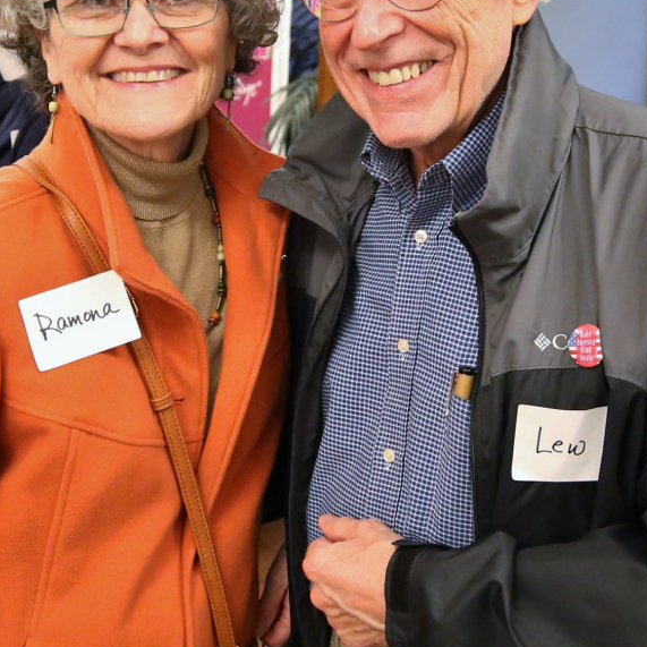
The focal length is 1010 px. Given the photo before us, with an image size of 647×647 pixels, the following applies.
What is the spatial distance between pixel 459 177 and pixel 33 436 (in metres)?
0.61

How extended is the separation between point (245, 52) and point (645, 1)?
2.25 metres

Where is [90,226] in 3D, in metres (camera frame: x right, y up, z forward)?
(-0.29, 0.12, 1.25)

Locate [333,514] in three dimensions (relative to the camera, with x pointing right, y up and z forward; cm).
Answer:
(1, -25, 136)

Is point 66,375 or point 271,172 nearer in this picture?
point 66,375

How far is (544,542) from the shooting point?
1186mm

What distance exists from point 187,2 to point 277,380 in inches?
20.7

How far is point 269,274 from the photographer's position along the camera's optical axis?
140cm

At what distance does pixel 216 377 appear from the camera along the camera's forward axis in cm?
137

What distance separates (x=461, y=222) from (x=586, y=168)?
0.16 meters

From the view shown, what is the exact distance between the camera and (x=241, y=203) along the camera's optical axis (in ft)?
4.79

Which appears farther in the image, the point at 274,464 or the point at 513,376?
the point at 274,464

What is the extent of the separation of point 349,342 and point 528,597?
41cm

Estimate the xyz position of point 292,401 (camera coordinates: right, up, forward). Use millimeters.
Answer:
(-44, -112, 1452)

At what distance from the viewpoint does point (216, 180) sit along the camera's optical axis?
1.48 metres

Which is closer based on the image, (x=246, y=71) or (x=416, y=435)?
(x=416, y=435)

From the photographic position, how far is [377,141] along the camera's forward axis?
4.56ft

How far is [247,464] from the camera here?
1.40 m

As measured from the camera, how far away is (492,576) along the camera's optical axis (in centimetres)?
111

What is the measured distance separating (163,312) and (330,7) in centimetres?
44

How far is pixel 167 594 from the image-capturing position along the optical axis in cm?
127
